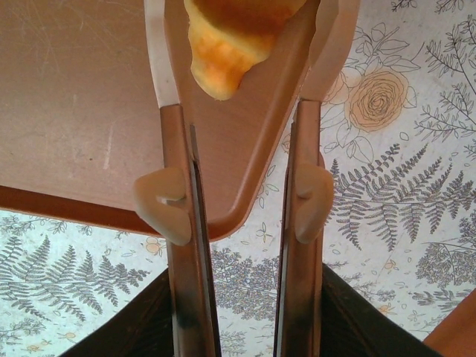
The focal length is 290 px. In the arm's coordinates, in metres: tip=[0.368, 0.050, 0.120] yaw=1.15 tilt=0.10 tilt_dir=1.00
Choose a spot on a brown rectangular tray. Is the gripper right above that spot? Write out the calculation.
Brown rectangular tray: pixel (79, 132)
Going straight down, the gripper lands at: (225, 155)
Gap right in the image ~ -0.087 m
Gap up in the image ~ 0.021 m
Image right, in the arm's axes = (cos(yaw), sin(yaw)) = (cos(1.15), sin(1.15)) = (0.408, 0.913)
Image up, in the arm's axes = (-sin(yaw), cos(yaw)) = (-0.913, 0.408)
Move = gap right * image right + gap up * image up = -0.087 * (0.408, 0.913) + 0.021 * (-0.913, 0.408) = (-0.055, -0.071) m
New position = tip + move = (0.368, 0.050) + (-0.055, -0.071) = (0.313, -0.021) m
Length of the move = sqrt((-0.055)**2 + (-0.071)**2) = 0.090 m
Lined up (within 0.02 m)? 0.090 >= 0.02, so no
